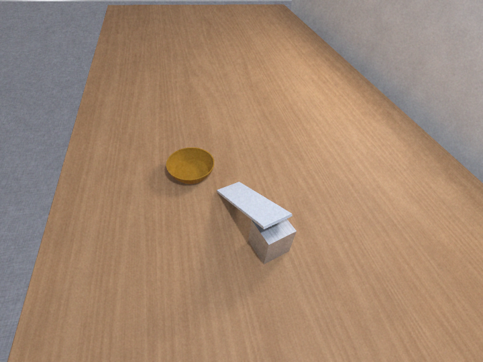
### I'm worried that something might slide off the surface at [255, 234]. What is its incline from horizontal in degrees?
90

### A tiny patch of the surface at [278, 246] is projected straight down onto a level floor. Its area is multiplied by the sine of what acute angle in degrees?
0

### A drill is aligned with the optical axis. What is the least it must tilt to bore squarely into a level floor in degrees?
43

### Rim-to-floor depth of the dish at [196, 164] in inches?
0.8

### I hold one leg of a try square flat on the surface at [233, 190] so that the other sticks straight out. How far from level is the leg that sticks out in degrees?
63

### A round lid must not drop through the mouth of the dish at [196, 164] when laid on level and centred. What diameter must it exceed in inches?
3.2

